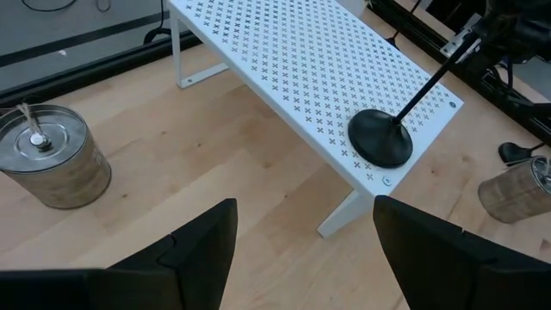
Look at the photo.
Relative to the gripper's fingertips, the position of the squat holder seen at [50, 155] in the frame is higher.
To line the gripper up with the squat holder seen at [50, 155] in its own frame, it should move 21.6 centimetres to the left and 2.7 centimetres down.
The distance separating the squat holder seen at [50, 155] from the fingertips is 25.8 centimetres.
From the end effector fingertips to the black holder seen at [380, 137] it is 18.2 centimetres.
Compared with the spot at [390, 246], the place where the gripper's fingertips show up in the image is higher.
